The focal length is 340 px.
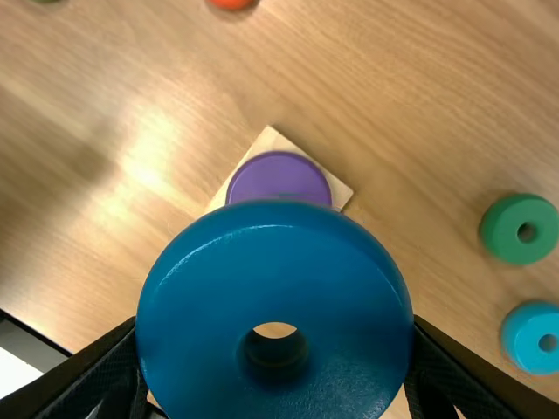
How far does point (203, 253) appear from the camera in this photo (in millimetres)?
71

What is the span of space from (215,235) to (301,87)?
0.22 meters

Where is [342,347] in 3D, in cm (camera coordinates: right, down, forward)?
(1.5, 3.1, 7.6)

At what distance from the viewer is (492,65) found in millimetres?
260

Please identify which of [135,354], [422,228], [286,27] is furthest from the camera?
[422,228]

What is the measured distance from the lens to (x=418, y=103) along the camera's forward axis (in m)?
0.27

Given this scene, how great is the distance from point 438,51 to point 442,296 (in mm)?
203

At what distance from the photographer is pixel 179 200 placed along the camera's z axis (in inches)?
11.16

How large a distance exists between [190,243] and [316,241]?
0.087ft

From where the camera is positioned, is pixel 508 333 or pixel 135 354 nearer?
pixel 135 354

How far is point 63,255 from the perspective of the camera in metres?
0.29

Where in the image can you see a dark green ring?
(519, 230)

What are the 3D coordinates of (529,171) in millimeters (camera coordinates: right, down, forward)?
(210, -32, 275)

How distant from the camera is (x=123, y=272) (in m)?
0.30

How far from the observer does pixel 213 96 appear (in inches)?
10.54

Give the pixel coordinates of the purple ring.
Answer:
(277,180)

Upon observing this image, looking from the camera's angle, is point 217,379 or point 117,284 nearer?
point 217,379

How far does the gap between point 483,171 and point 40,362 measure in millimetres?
447

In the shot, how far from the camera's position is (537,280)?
0.29 metres

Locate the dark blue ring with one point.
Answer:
[275,227]
